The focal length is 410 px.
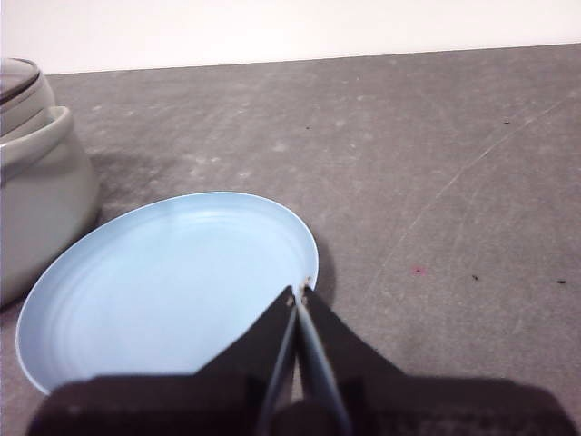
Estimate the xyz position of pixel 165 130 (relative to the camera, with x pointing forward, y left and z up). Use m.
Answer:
(0.552, 0.178, 0.116)

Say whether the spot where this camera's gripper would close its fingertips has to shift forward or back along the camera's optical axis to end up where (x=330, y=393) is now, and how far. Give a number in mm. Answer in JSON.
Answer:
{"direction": "back", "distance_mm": 54}

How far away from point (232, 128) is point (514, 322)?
15.65 inches

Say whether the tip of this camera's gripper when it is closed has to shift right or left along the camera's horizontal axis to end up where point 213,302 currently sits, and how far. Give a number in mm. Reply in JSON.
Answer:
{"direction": "left", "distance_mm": 59}

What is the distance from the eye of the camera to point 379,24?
2.253 ft

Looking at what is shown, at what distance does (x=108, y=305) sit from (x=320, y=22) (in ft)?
1.96

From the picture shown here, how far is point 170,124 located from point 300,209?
0.29 metres

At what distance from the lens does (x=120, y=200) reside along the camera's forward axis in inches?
16.50

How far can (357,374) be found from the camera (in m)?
0.08

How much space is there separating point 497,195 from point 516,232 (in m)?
0.05

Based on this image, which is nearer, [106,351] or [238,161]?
[106,351]

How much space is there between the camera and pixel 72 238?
324mm

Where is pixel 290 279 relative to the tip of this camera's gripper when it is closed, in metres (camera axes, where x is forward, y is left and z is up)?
(0.160, 0.005, -0.019)

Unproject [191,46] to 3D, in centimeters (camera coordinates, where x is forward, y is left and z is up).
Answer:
(77.6, 20.1, 32.1)

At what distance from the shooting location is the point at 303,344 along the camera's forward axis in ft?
0.36

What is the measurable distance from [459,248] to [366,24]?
1.701 feet

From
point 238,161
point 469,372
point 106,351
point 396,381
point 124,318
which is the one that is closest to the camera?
point 396,381

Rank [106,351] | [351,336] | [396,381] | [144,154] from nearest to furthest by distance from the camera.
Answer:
[396,381] < [351,336] < [106,351] < [144,154]

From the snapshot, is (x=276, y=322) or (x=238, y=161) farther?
(x=238, y=161)

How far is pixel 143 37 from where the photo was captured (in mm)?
783

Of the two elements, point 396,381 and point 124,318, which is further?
point 124,318

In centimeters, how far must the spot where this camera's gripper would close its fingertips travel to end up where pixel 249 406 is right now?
7.4

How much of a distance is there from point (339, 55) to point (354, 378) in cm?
73.3

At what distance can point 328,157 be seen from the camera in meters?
0.44

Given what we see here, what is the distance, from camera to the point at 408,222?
33.6cm

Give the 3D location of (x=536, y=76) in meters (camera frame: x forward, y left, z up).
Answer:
(0.544, -0.315, 0.186)

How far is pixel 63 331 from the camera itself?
276 mm
